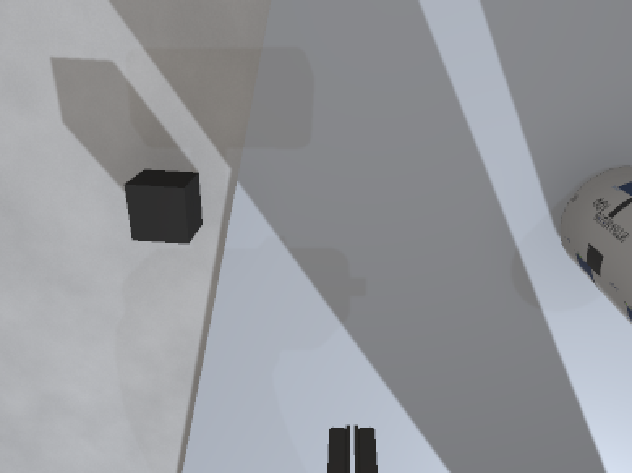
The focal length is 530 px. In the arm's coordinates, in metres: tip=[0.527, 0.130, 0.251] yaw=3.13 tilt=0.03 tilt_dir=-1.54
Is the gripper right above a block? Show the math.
Block: at (164, 206)
Spot straight below the gripper: (349, 195)
Error right in the picture: about -0.084 m
Error up in the picture: about 0.004 m
Picture right, in the arm's axes = (cos(yaw), sin(yaw)) = (cos(3.13), sin(3.13)) = (-1.000, 0.012)
Picture up, in the arm's axes = (-sin(yaw), cos(yaw)) = (-0.012, -1.000)
Move = error right * picture right + error up * picture up = -0.084 * (-1.000, 0.012) + 0.004 * (-0.012, -1.000) = (0.084, -0.005) m
New position = tip + move = (0.527, 0.130) + (0.084, -0.005) = (0.611, 0.125) m
Distance to move = sqrt(0.084^2 + (-0.005)^2) = 0.084 m
Lined up (within 0.02 m)? 0.084 >= 0.02, so no
